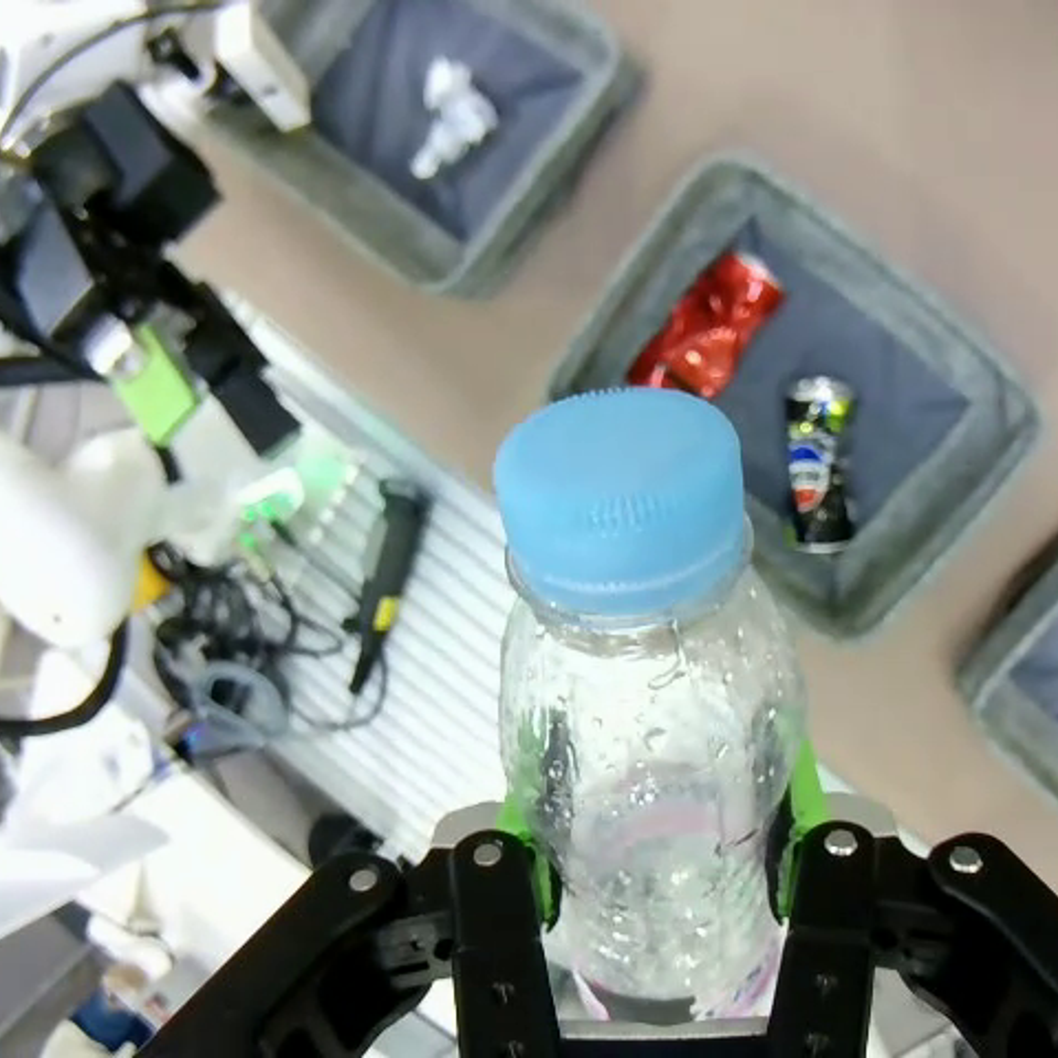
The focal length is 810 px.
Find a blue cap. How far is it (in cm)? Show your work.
Position in the image: (618, 483)
Edge pixels: (504, 514), (741, 491)
Size in pixels = sqrt((741 - 504)**2 + (514 - 491)**2) = 238 px
Real size ~ 2.9 cm
Distance from the camera = focal length * real size / size in pixels = 810 * 2.9 / 238 = 9.9 cm
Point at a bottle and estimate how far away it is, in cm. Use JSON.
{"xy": [653, 721], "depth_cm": 10.4}
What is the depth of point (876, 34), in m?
0.473
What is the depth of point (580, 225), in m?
0.569
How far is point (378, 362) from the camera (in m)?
0.642
